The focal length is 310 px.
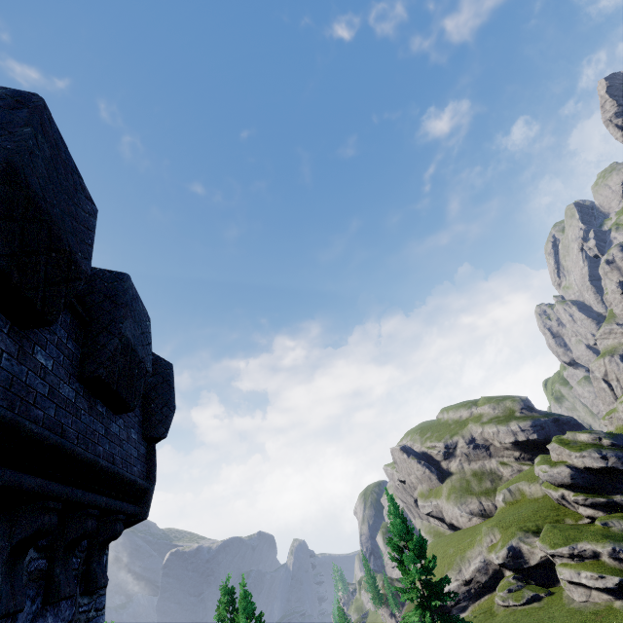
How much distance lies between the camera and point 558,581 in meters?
41.1

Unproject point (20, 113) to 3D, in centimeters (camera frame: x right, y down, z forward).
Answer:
(-255, -174, 273)

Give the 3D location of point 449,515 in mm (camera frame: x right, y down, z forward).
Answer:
(29046, 43005, 65688)

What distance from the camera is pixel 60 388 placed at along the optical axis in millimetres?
3504

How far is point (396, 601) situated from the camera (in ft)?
229

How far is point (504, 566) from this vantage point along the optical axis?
44.2 meters

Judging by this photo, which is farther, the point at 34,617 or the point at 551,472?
the point at 551,472

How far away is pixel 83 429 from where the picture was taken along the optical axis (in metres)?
3.86

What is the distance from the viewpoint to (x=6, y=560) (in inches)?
112

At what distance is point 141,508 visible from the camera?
221 inches

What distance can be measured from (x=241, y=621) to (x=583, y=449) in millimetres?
46574

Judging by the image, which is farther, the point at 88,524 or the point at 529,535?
the point at 529,535

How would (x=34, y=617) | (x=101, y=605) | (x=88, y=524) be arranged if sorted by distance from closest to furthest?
(x=34, y=617) → (x=88, y=524) → (x=101, y=605)

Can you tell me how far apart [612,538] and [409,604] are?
57814 mm

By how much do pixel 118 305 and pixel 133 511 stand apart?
354cm

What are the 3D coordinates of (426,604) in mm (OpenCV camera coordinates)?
(9107, 23095, 24594)

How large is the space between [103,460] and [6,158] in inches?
144

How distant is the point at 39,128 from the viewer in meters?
2.84

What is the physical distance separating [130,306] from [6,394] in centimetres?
232

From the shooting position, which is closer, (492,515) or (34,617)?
(34,617)

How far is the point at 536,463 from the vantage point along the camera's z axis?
155 ft

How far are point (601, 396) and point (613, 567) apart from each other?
59.1m

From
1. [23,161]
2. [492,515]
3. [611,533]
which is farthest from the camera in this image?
[492,515]
